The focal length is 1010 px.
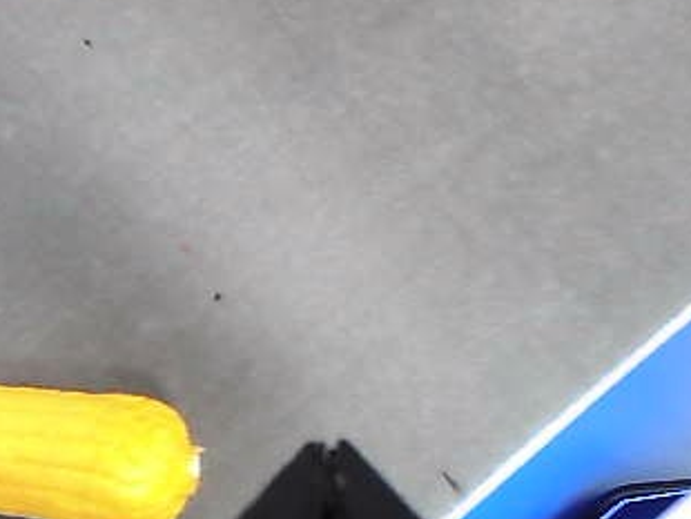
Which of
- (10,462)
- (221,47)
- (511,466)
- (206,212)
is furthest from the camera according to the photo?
(221,47)

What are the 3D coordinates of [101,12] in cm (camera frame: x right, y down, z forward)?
(-11.0, -11.1, 45.4)

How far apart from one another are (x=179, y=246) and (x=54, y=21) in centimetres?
12.5

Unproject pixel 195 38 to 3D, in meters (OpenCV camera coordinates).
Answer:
(-0.067, -0.098, 0.450)

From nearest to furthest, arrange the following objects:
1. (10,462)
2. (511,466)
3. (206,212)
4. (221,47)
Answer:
(10,462)
(511,466)
(206,212)
(221,47)

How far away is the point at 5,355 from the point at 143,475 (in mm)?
95

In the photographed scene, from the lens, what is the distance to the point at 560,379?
39.3 centimetres

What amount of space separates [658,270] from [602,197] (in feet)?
0.125

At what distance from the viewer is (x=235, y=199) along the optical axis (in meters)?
0.420

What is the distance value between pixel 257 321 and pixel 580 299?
0.129 m

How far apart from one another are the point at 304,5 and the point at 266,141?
71mm

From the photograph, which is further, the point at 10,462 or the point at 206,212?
the point at 206,212

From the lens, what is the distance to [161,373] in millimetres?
391

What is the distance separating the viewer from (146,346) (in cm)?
39.5

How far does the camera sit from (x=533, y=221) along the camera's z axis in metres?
0.419

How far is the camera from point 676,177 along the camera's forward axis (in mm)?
427

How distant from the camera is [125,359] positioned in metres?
0.393

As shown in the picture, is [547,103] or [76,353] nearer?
[76,353]

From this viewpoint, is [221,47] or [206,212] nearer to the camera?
[206,212]

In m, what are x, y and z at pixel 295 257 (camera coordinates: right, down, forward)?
(-0.020, -0.001, 0.411)

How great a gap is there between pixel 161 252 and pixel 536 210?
155 millimetres

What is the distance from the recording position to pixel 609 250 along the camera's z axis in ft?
1.358

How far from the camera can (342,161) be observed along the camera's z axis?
1.404ft
